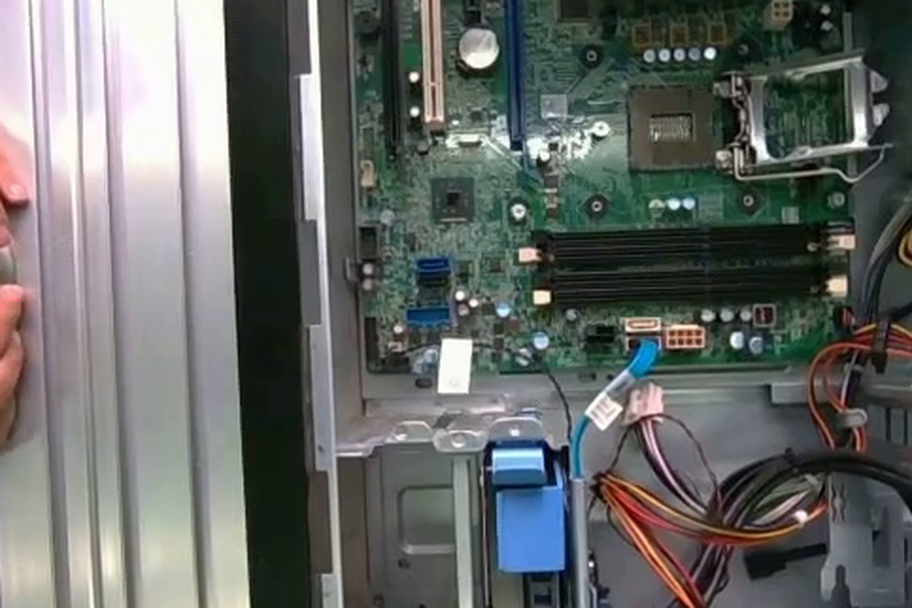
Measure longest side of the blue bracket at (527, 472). About 3.9 cm.
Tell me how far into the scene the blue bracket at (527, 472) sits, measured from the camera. About 23.1 cm.
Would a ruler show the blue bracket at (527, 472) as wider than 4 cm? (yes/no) No.
